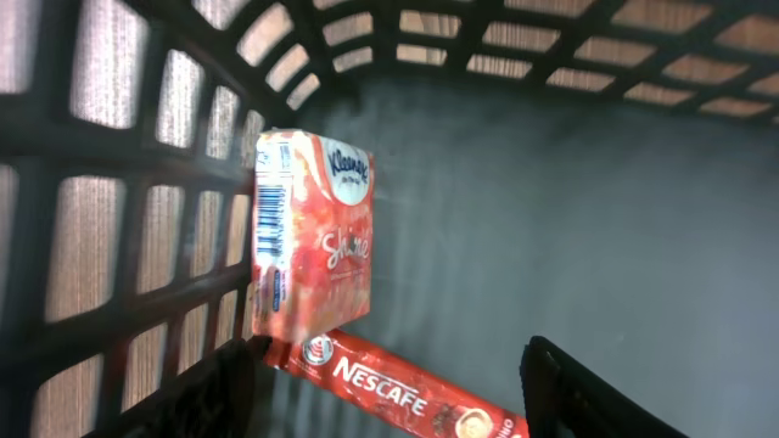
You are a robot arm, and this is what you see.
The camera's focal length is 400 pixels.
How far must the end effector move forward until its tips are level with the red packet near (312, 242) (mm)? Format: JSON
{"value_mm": 50}
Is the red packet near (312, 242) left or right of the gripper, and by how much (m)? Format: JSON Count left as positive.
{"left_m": 0.027}
